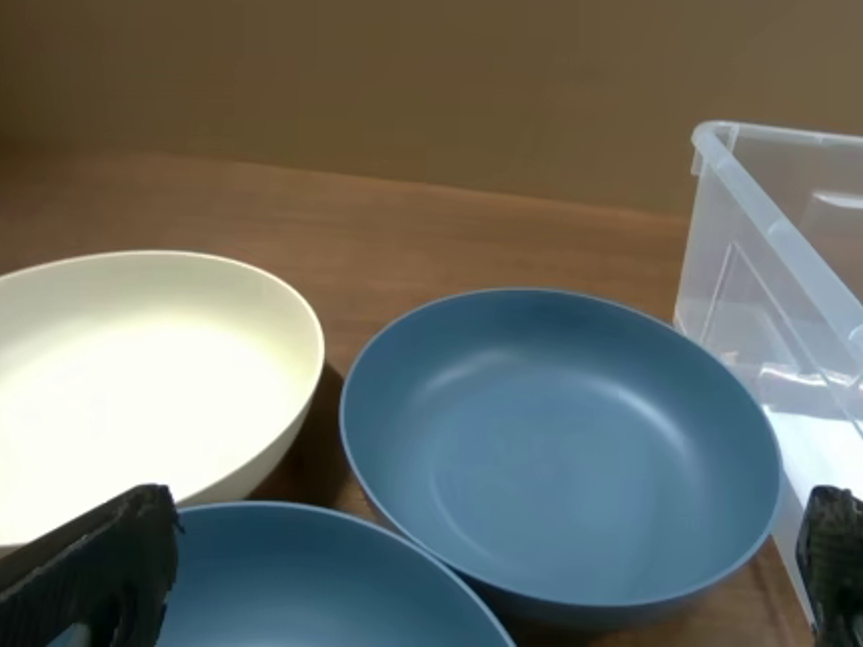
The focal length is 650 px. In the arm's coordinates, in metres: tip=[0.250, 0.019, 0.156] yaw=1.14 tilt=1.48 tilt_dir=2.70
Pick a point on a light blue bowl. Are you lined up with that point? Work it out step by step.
Light blue bowl: at (559, 443)
Where the gripper would land if lowered straight down: below the picture
Gap right in the picture: about 0.054 m
Gap up in the picture: about 0.187 m
Picture right, in the arm's axes = (cos(yaw), sin(yaw)) = (cos(1.14), sin(1.14)) = (0.418, 0.909)
Picture up, in the arm's axes = (-sin(yaw), cos(yaw)) = (-0.909, 0.418)
Move = gap right * picture right + gap up * picture up = 0.054 * (0.418, 0.909) + 0.187 * (-0.909, 0.418) = (-0.147, 0.127) m
Target = tip + move = (0.250, 0.019) + (-0.147, 0.127) = (0.103, 0.146) m
Length of the move = sqrt((-0.147)^2 + 0.127^2) = 0.194 m
Lined up (within 0.02 m)? 0.194 >= 0.02, so no
